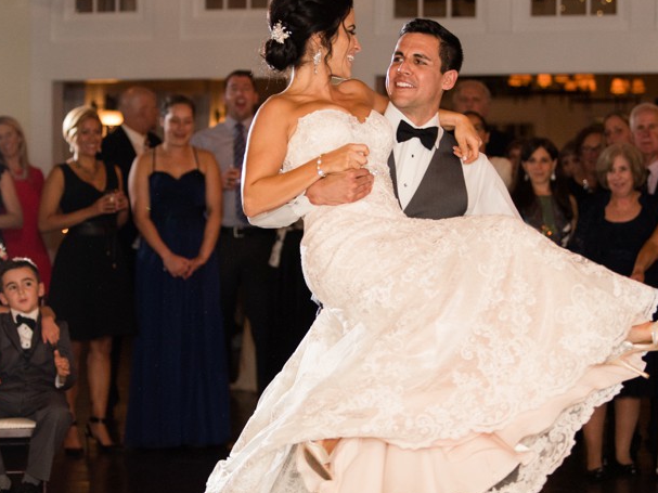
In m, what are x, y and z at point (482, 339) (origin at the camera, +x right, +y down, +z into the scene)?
(0.37, 0.22, 3.58)

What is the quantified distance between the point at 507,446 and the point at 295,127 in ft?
3.20

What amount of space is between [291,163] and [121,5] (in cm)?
675

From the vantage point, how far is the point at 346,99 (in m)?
4.12

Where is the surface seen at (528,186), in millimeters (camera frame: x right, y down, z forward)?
(986, -295, 7424)

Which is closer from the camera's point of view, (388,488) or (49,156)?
(388,488)

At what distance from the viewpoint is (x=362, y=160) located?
12.1ft

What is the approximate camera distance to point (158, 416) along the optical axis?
7.72 meters

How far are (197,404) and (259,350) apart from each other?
51cm

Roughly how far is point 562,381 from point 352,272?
0.58m

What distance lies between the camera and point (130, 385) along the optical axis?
773 cm

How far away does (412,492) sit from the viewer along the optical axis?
11.5 ft

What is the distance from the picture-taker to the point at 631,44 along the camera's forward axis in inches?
369

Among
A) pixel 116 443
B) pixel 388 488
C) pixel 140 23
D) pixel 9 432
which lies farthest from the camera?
pixel 140 23

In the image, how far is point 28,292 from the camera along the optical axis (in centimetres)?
603

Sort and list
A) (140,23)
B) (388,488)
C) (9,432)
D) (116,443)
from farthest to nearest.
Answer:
(140,23), (116,443), (9,432), (388,488)

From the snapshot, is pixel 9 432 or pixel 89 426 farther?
pixel 89 426

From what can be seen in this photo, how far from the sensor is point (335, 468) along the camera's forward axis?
3.52 meters

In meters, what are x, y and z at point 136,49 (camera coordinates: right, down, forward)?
(-1.30, -1.33, 10.20)

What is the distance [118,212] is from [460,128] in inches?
163

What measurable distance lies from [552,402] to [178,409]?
14.5 ft

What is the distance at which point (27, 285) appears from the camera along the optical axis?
19.8 feet
